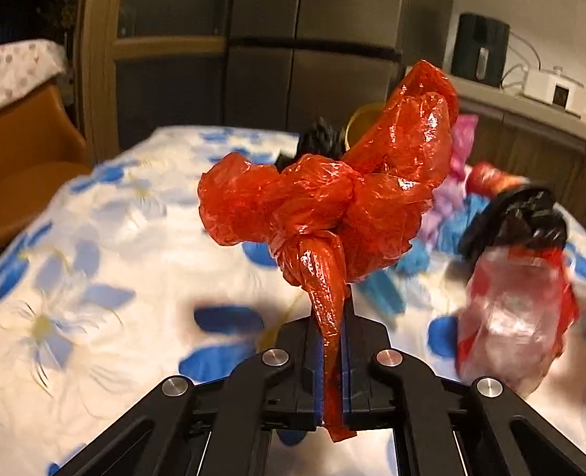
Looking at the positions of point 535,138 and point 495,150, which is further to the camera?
point 495,150

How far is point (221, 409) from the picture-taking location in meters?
0.06

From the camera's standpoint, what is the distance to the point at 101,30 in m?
0.74

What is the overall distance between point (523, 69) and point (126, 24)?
4.914 feet

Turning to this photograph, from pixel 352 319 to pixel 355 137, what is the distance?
0.770 ft

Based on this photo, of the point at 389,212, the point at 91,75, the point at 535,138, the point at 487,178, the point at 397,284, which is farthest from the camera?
the point at 91,75

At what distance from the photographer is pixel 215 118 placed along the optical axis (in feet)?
4.42

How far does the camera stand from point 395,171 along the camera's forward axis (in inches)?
4.51

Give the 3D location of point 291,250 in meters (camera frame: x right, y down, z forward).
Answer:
(0.000, 0.004, 0.110)

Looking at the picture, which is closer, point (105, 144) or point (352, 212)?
point (352, 212)

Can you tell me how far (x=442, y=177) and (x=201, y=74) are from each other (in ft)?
4.33

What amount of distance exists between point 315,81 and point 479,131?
55.3cm

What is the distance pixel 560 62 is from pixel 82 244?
1.66 meters

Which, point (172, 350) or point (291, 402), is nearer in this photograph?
point (291, 402)

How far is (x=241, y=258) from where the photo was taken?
0.23 m

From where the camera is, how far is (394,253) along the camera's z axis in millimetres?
115

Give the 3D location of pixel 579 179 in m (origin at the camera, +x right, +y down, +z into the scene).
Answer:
(0.863, -0.166, 0.680)

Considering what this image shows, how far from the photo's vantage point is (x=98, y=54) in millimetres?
779

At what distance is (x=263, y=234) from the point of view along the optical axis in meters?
0.12

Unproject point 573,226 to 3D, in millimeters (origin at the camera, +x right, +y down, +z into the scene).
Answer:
(444, -10, 372)

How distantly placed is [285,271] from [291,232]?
0.054 feet

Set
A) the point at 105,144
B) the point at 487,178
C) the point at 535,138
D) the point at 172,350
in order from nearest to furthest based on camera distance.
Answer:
the point at 172,350
the point at 487,178
the point at 535,138
the point at 105,144

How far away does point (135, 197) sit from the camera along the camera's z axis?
29.4 cm
